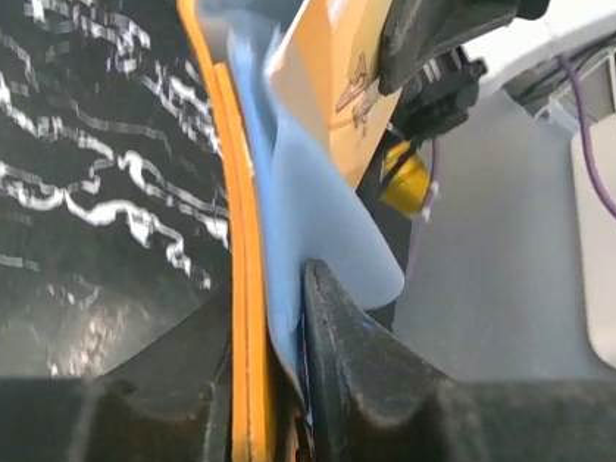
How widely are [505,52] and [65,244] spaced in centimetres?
34.8

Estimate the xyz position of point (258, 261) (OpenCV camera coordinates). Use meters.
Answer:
(-0.008, 0.005, 0.105)

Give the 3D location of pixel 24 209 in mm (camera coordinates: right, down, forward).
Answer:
(-179, -14, 396)

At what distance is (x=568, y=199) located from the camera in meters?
0.813

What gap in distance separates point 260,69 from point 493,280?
0.586 m

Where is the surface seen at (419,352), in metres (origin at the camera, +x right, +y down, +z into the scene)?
(0.095, 0.103, 0.554)

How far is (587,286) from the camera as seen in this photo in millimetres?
744

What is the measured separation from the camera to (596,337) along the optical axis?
0.705 metres

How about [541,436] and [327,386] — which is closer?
[541,436]

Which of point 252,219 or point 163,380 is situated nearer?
point 163,380

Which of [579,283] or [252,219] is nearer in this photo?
[252,219]

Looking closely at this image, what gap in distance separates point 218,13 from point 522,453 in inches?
3.82

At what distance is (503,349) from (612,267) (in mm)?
197

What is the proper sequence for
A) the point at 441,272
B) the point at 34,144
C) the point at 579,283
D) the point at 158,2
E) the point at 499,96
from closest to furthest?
the point at 34,144
the point at 158,2
the point at 441,272
the point at 579,283
the point at 499,96

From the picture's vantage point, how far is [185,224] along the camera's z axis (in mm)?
464

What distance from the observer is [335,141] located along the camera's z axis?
14.5 centimetres

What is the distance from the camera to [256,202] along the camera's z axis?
0.107 metres

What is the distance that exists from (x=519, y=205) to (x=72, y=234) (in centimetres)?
51.8

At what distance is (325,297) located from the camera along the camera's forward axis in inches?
4.40

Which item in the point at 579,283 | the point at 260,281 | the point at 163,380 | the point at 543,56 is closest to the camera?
the point at 163,380

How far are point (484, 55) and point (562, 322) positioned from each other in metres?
0.346

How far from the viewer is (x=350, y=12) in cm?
13.1

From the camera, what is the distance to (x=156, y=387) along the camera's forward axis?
0.245 ft
